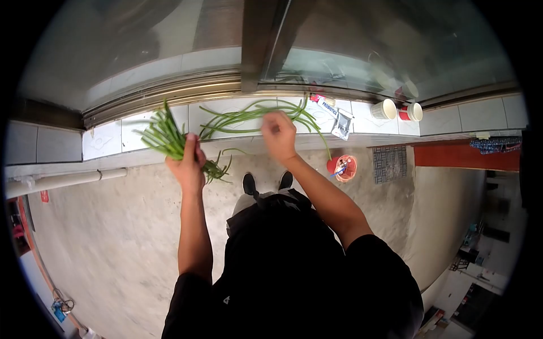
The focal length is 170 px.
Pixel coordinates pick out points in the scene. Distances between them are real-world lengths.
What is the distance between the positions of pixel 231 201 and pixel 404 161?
2.178 meters

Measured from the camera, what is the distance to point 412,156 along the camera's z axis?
5.993 ft

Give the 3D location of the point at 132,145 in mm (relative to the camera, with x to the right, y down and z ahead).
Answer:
(-420, -74, 411)

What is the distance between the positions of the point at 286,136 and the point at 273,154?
0.059m

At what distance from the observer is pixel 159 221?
4.745ft

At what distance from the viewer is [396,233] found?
192.0 centimetres

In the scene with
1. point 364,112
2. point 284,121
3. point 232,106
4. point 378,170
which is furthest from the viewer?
point 378,170

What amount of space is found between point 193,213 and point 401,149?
2.376 metres

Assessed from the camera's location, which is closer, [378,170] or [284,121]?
[284,121]

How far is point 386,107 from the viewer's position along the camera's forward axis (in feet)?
1.448

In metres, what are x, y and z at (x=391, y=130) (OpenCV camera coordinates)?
(0.485, -0.157, 0.555)

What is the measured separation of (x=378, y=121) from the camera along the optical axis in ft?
1.745

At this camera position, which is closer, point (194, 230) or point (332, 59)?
point (194, 230)

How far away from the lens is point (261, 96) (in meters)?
0.465

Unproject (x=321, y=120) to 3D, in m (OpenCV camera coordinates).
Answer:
(0.157, -0.147, 0.495)

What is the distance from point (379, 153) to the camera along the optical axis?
173.2 centimetres

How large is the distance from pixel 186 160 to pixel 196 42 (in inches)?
31.64

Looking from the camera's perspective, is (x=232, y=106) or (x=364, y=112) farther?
(x=364, y=112)

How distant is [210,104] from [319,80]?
33.8cm

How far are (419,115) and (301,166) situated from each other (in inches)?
21.48

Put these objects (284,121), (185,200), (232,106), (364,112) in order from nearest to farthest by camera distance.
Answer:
1. (185,200)
2. (284,121)
3. (232,106)
4. (364,112)

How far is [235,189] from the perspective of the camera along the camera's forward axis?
1.531 m

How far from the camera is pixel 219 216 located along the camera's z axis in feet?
4.778
